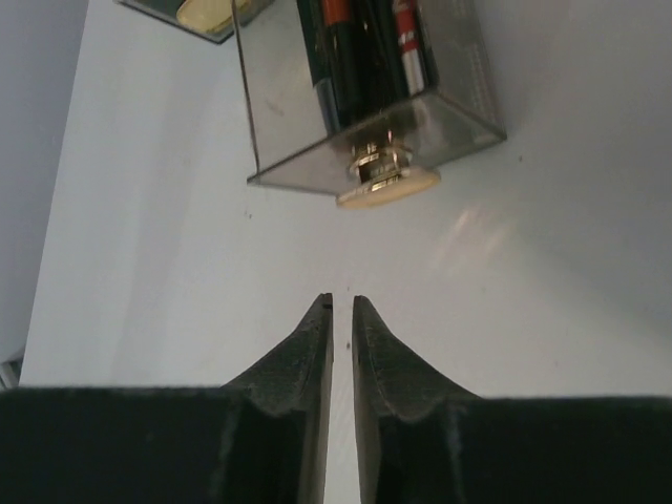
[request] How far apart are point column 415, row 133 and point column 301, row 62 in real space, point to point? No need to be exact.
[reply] ~12 cm
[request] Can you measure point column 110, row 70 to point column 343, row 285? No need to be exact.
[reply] ~32 cm
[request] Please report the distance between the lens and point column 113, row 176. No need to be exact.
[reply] ~39 cm
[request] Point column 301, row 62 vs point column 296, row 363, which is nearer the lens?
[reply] Point column 296, row 363
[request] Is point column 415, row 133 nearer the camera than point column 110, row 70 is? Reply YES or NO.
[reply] YES
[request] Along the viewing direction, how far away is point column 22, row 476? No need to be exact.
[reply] ~3 cm
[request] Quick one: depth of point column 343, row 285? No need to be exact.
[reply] ~23 cm
